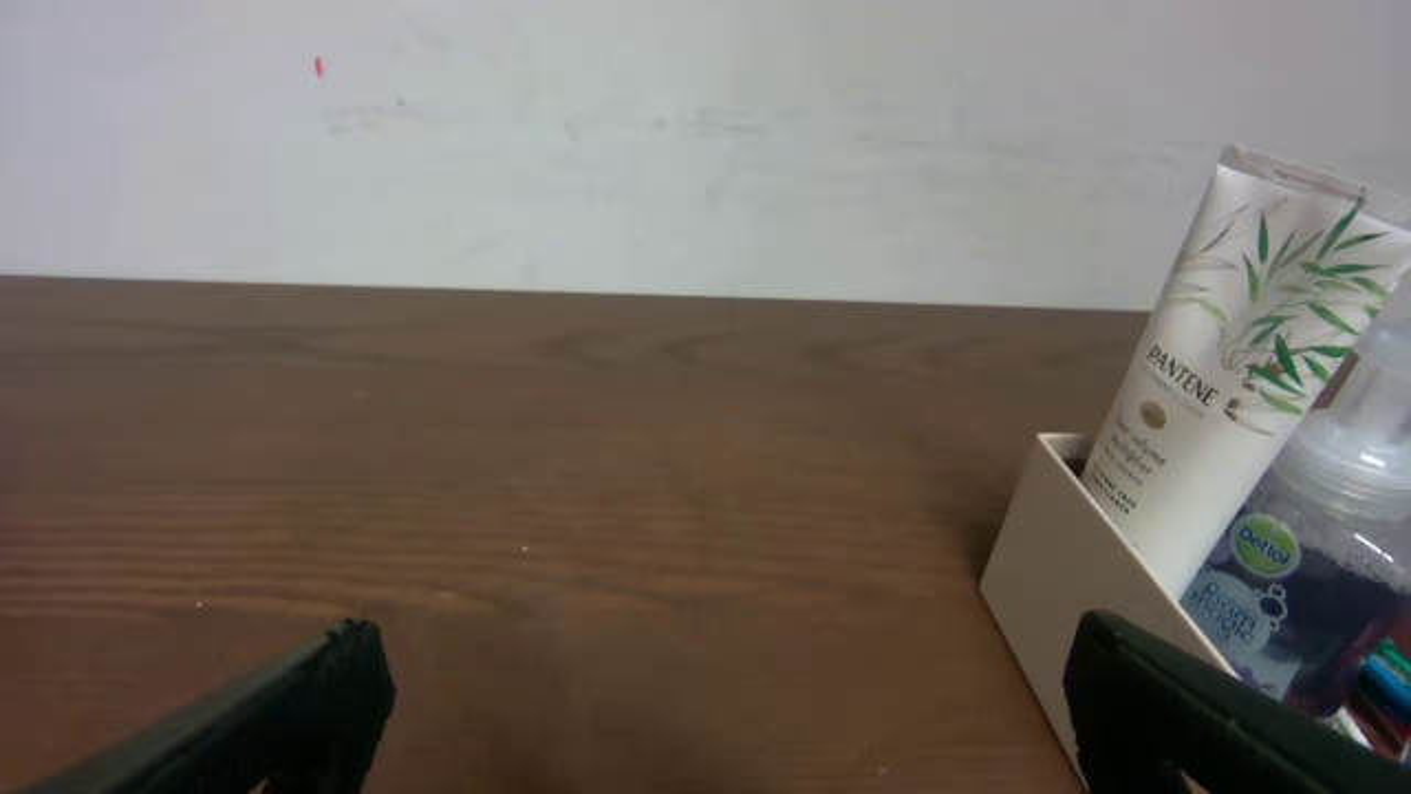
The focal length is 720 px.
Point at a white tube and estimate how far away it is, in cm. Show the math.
Location: (1295, 252)
Edges: (1145, 334), (1309, 406)
Span in the image = sqrt((1309 - 1145)^2 + (406 - 334)^2) = 179 px
Physical span: about 5.5 cm
Depth = focal length * physical span / span in the image = 720 * 5.5 / 179 = 22.1 cm
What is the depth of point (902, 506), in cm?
40.0
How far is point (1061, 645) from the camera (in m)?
0.280
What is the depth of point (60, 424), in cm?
40.1
